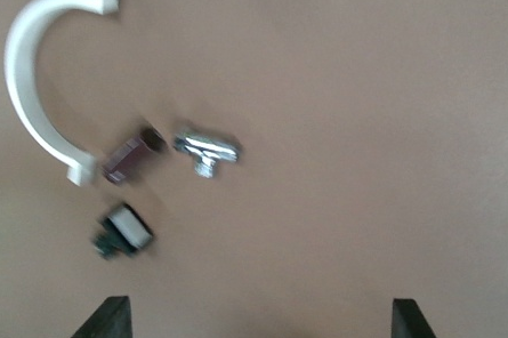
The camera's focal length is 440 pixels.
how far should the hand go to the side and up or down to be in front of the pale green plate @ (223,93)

Not in this picture

